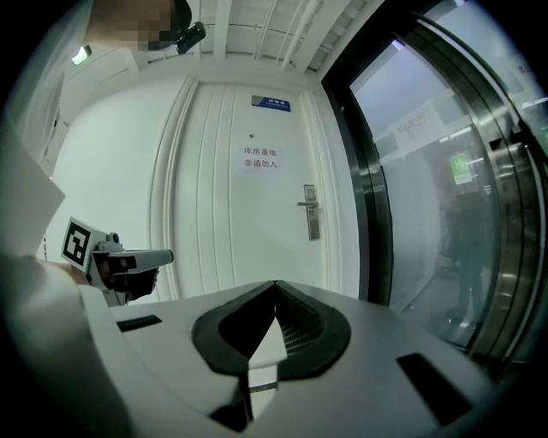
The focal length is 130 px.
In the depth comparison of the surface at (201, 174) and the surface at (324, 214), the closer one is the surface at (201, 174).
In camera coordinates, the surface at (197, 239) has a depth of 57 cm.
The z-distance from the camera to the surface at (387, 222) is 71 cm.
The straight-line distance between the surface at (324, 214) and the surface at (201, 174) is 73 cm.
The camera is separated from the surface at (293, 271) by 69 cm.
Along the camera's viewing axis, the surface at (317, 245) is 75 cm out.
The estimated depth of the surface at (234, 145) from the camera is 66 cm.
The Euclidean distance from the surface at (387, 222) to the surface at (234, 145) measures 109 cm.
